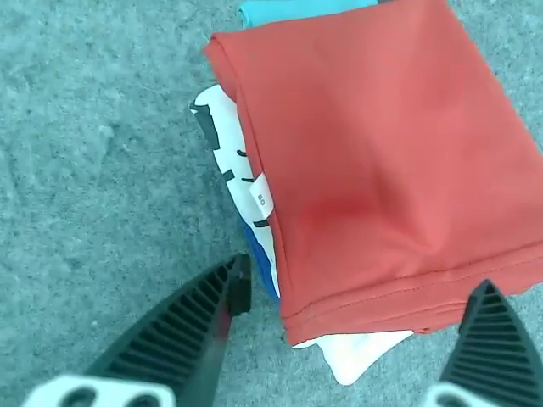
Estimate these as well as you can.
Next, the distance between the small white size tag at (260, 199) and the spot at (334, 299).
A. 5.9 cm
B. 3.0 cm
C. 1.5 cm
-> A
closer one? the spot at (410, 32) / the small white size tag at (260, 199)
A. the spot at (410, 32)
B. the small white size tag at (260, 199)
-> B
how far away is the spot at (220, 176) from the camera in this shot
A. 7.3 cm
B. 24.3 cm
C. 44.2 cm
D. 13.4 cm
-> B
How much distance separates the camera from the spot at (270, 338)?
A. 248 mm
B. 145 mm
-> A
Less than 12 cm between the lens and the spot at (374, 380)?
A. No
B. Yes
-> A
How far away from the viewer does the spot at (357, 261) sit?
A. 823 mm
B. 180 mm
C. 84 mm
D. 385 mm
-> B
